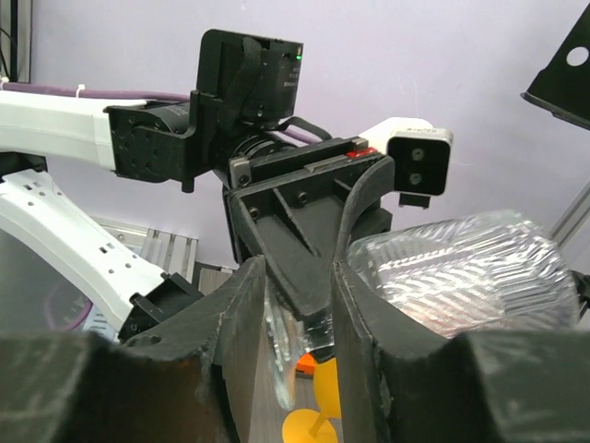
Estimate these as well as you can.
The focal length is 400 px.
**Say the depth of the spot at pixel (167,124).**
30.2 cm

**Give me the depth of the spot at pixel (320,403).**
43.8 cm

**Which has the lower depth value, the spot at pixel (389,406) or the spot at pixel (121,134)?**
the spot at pixel (389,406)

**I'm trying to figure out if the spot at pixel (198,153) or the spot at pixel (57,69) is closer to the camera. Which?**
the spot at pixel (198,153)

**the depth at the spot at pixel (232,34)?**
26.5 cm

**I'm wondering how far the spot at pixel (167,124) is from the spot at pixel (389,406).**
28.6 cm

